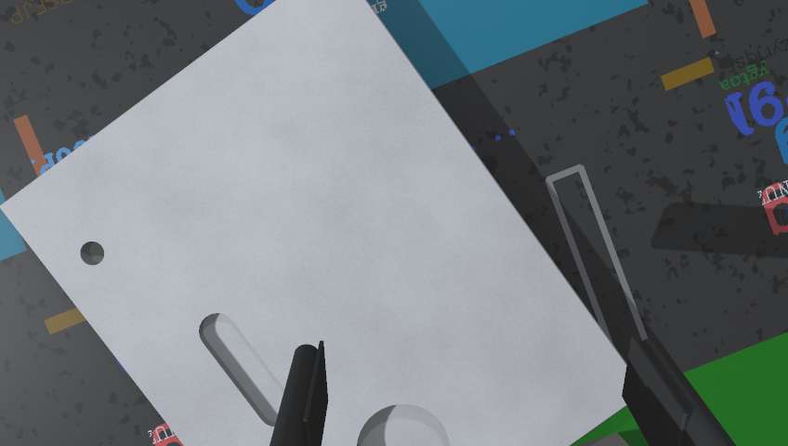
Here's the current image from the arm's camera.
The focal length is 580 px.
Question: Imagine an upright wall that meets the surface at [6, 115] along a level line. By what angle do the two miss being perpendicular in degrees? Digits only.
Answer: 0

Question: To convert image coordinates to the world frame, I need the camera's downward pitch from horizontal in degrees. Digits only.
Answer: 87

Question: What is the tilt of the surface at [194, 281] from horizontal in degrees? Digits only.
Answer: 0

